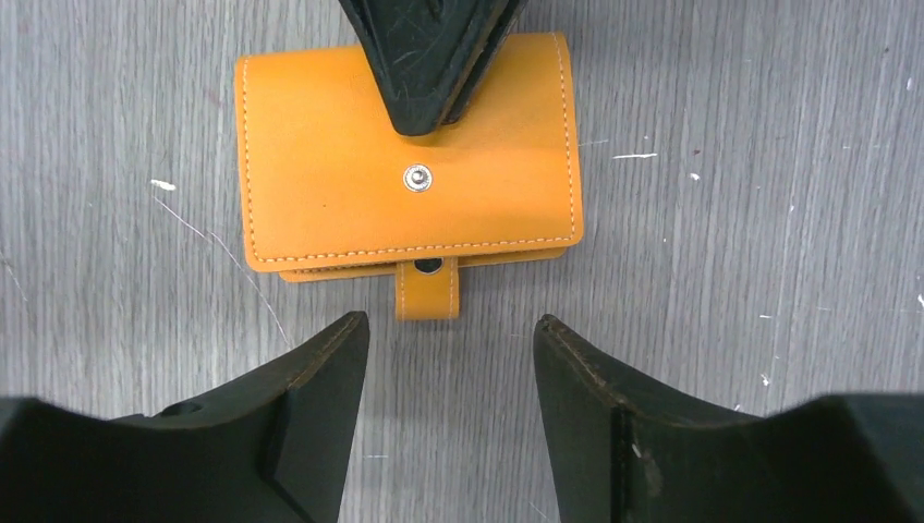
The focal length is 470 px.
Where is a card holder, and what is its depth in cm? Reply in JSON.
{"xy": [371, 202], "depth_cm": 14.3}
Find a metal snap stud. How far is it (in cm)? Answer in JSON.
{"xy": [418, 177], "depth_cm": 14.5}
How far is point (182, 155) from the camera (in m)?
0.165
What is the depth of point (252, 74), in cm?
14.2
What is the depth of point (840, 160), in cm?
18.0
